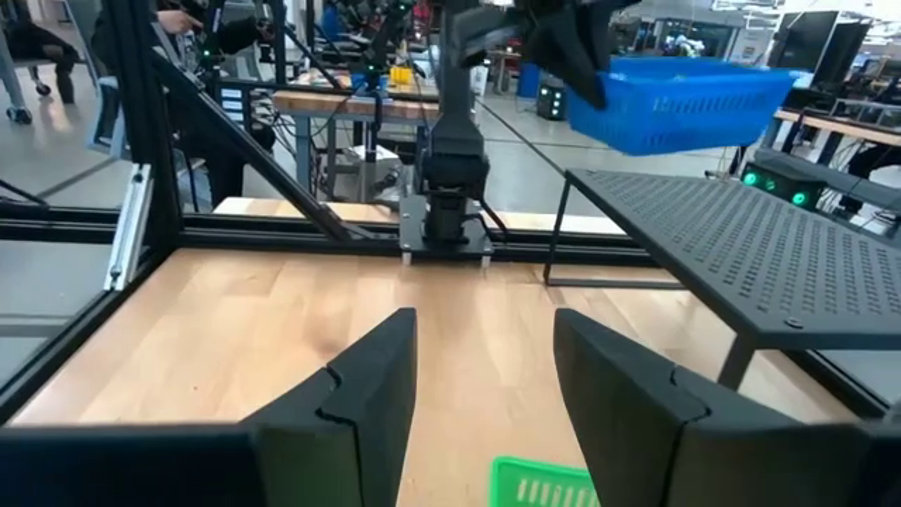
The gap between the jaw tips and the rack near column 760, row 240 is about 37 cm.
